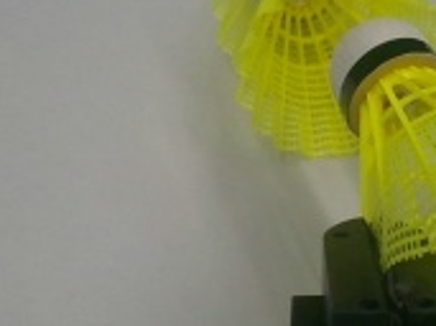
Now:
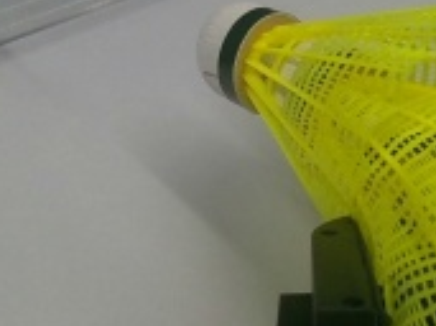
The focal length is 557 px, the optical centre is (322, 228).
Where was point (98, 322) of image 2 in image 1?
[184, 25]
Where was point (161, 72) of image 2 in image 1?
out of view
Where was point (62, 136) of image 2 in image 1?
out of view
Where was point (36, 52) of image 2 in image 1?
out of view
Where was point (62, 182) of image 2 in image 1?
out of view
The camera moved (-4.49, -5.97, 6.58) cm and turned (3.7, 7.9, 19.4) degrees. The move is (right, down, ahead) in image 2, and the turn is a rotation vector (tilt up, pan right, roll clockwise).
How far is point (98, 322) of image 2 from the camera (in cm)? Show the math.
In image 1: (184, 25)
Lens distortion: small
Without the rotation = (184, 25) rotated by (-3.7, -7.9, -19.4) degrees = (47, 127)
Shift in y = 127 - 322 = -195 px
Pixels from centre = 127 - 228 = -101 px
Depth = (focal length * move down - pixels from centre * move ahead) / shift = (557 * (-5.97) - (-101) * 6.58) / (-195) = (-3325.29 - (-664.58)) / (-195) = -2660.71 / (-195) = 13.6 cm
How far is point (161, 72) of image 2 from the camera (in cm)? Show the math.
In image 1: out of view, so can't triangulate
Depth by eye ≈ 19.4 cm
